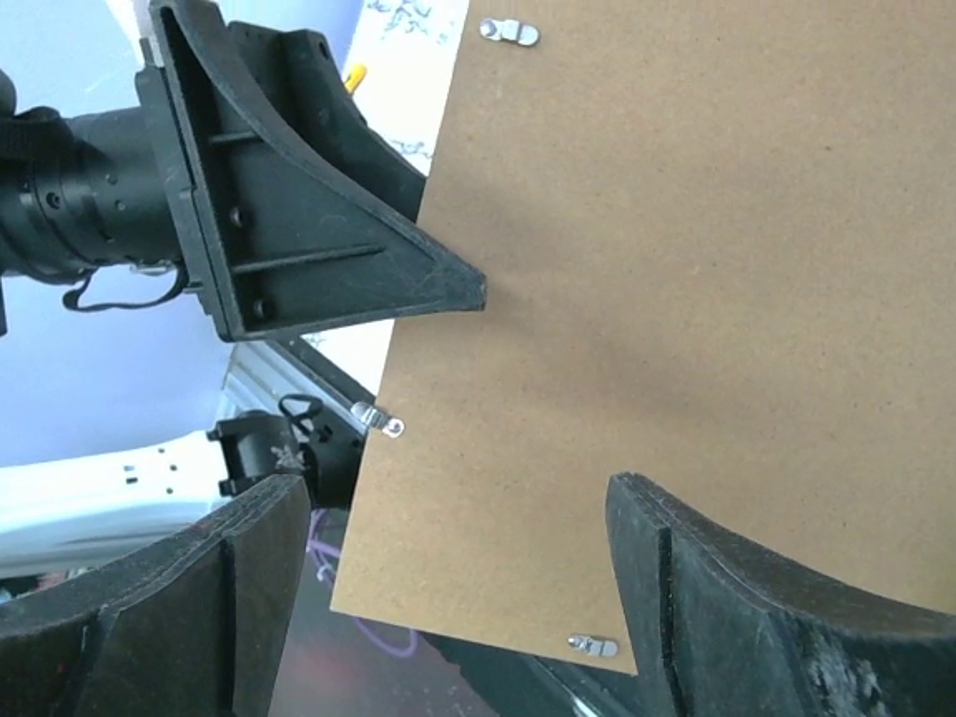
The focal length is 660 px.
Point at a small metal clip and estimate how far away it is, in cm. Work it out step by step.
Pixel: (517, 32)
Edge pixels: (481, 26), (539, 36)
Apparent size = √((539 - 481)² + (36 - 26)²) = 59 px
Real size ≈ 2.3 cm
Depth = focal length · real size / apparent size = 660 · 2.3 / 59 = 25.7 cm
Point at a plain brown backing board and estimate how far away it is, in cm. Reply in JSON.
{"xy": [732, 212], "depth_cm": 27.7}
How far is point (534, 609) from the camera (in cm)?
29.9
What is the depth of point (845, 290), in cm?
28.8
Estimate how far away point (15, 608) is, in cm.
7.6
